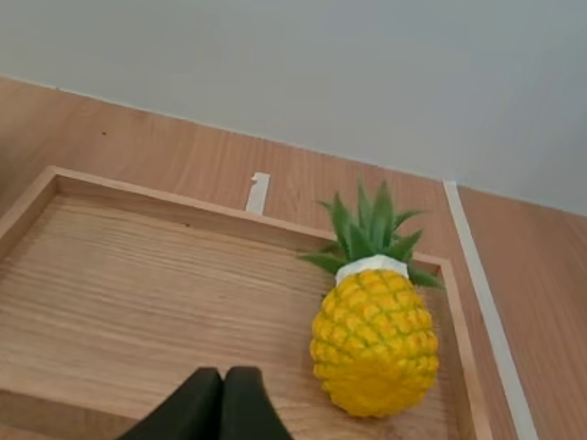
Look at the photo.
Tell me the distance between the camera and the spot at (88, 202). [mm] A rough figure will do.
347
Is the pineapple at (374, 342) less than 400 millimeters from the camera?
Yes
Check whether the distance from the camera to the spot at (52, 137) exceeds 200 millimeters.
Yes
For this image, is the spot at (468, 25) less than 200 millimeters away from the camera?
No
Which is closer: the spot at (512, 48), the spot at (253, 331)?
spot at (253, 331)
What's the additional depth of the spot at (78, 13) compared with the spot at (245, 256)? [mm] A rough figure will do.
100
